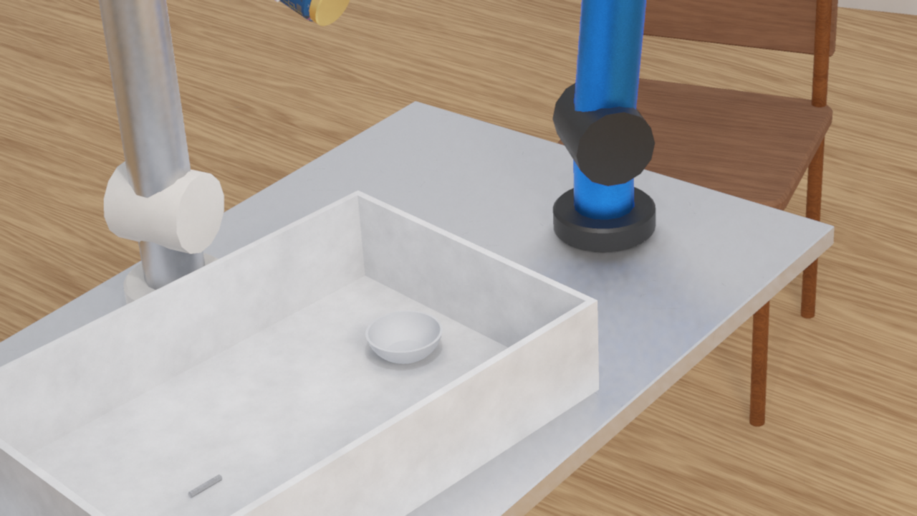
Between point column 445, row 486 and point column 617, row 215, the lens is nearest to point column 445, row 486.
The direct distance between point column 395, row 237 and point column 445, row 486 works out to 0.41 meters.
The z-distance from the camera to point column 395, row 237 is 2.19 meters.
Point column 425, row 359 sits 2.10 meters from the camera.
